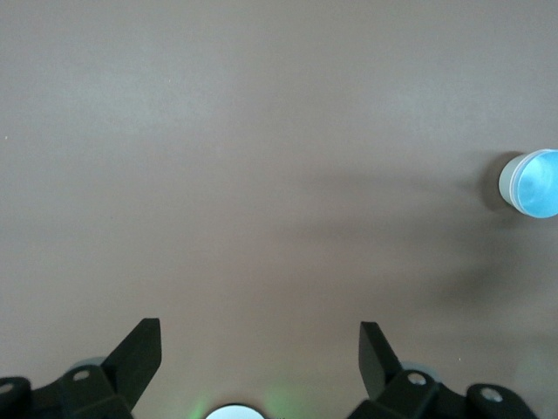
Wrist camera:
**Question:** Need to know if the surface at (385,357) is further from the camera than the surface at (31,223). Format: JSON
**Answer:** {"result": false}

**Question:** how far away is the stacked bowls at (532,182) from the camera in this shot
Answer in centimetres. Format: JSON
**Answer:** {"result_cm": 58.6}

**Question:** How far back from the lens is the surface at (486,290), in centimetres? Format: JSON
**Answer:** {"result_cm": 67.3}

**Question:** Could you estimate how far the surface at (49,397) is from the camera, in centimetres? Format: JSON
**Answer:** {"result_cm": 10.4}

**Question:** What depth does the camera see the surface at (139,275) at, in centimetres? Format: JSON
**Answer:** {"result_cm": 61.4}

